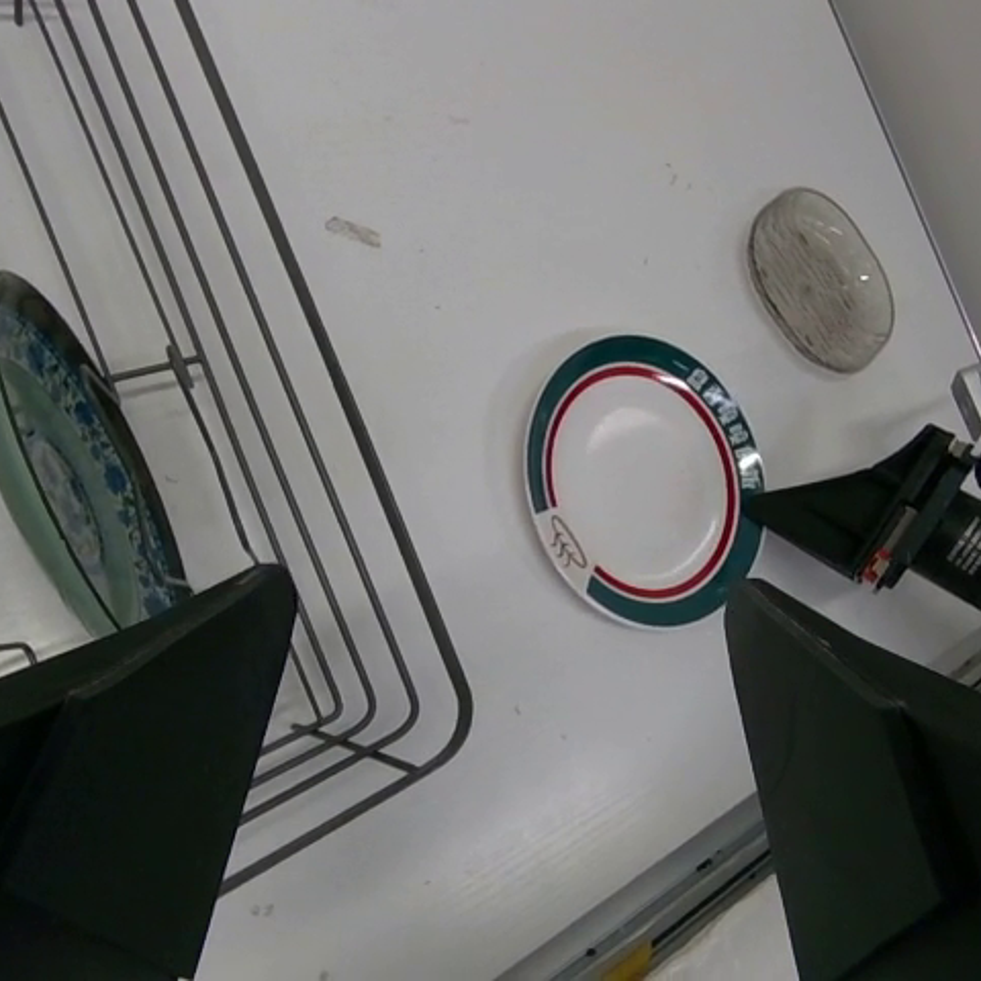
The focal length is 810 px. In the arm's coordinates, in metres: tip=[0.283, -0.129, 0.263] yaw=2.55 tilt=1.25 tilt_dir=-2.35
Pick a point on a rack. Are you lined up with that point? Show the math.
Rack: at (72, 152)
Going straight down, the gripper lands at: (248, 687)
Gap right in the image ≈ -0.113 m
Gap up in the image ≈ 0.241 m
Image right, in the arm's axes = (cos(yaw), sin(yaw)) = (cos(2.55), sin(2.55)) = (-0.830, 0.558)
Image up, in the arm's axes = (-sin(yaw), cos(yaw)) = (-0.558, -0.830)
Move = gap right · image right + gap up · image up = -0.113 · (-0.830, 0.558) + 0.241 · (-0.558, -0.830) = (-0.041, -0.263) m
New position = tip + move = (0.283, -0.129) + (-0.041, -0.263) = (0.242, -0.392) m
Distance to move = √((-0.041)² + (-0.263)²) = 0.266 m
Lined up (within 0.02 m)? 0.266 ≥ 0.02, so no
